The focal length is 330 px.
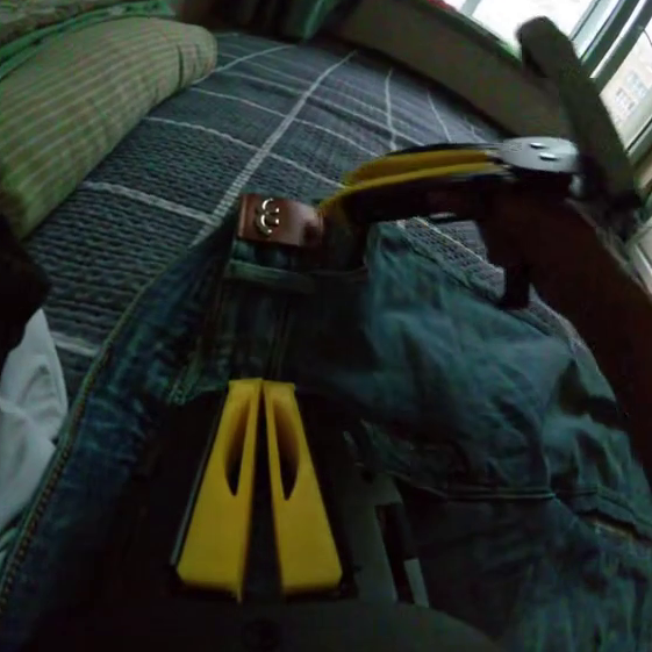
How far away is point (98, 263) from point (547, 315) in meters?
0.595

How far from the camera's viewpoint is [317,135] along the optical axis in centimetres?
48.3

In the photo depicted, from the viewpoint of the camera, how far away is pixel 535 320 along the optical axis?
0.434 meters

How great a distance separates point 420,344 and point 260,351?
118 mm

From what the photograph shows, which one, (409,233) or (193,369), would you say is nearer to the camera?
(193,369)

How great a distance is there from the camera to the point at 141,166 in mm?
288

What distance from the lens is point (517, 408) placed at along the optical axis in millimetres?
245

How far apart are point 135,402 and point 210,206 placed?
0.211m

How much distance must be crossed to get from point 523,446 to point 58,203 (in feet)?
1.403

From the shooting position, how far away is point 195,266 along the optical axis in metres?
0.213

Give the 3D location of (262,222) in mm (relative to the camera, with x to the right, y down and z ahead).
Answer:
(-43, -73, 225)

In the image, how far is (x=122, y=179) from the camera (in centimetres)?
26.8

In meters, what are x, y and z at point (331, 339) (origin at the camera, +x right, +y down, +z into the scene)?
(0.004, 0.009, 0.221)

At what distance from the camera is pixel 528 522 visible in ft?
0.618

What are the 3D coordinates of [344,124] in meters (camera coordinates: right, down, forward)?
(0.046, -0.372, 0.561)

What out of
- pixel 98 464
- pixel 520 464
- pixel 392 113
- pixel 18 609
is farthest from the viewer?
pixel 392 113

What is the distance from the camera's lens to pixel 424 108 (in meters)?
0.998

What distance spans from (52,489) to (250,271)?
166 mm

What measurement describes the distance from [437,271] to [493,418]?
181 millimetres

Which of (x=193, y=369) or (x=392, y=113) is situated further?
(x=392, y=113)

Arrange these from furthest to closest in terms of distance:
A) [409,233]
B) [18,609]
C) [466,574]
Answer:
1. [409,233]
2. [466,574]
3. [18,609]

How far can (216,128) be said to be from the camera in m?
0.386

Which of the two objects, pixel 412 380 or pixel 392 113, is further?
pixel 392 113
